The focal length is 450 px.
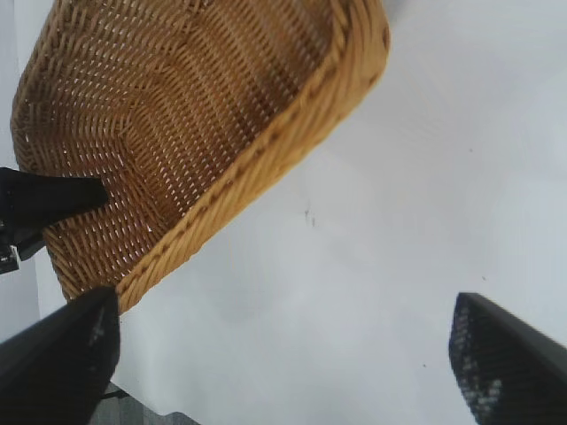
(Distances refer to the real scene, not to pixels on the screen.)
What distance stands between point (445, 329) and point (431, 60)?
162 mm

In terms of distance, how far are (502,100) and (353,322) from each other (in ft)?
0.573

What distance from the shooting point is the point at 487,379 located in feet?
0.336

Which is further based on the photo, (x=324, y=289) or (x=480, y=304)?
(x=324, y=289)

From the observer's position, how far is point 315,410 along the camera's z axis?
0.355 metres

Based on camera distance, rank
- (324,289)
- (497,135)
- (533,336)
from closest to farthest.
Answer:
1. (533,336)
2. (497,135)
3. (324,289)

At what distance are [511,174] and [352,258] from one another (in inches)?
4.61

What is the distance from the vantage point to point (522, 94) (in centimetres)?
23.3

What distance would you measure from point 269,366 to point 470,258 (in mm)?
205

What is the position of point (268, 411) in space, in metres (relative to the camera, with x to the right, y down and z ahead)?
(-0.018, 0.180, 0.392)

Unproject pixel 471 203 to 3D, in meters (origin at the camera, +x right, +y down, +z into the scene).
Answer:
(0.103, -0.001, 0.256)

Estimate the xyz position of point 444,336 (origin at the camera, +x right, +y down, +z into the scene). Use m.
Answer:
(0.095, 0.081, 0.278)

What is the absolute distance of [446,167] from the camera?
0.262m

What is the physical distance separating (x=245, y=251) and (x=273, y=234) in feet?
0.126

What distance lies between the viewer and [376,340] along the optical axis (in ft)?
1.015

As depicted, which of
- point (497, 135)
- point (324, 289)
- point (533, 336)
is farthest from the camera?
point (324, 289)

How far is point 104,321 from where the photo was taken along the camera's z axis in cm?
10.9

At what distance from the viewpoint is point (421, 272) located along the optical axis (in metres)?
0.280

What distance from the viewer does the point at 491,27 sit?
241 mm

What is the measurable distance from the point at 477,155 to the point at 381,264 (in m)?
0.093

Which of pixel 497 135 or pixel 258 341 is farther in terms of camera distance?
pixel 258 341

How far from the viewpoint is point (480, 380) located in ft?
0.345

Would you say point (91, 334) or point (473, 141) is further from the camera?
point (473, 141)
